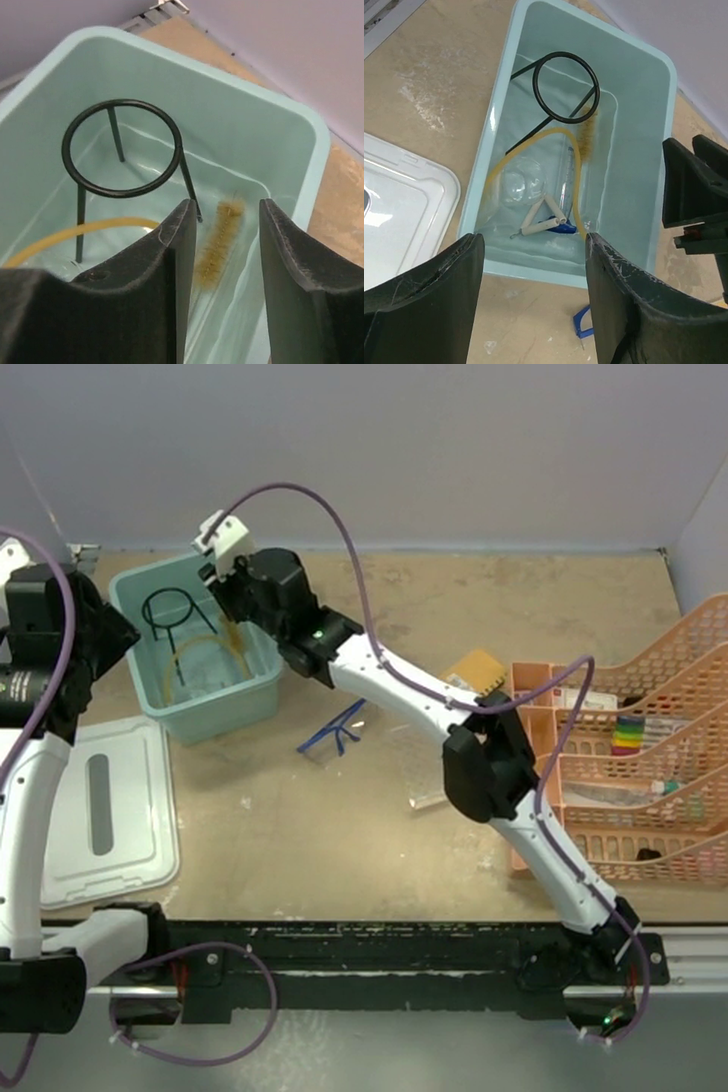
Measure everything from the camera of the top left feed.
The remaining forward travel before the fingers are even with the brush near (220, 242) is 8.1 cm.
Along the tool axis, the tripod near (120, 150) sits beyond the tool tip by 15.2 cm.
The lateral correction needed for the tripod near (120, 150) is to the left.
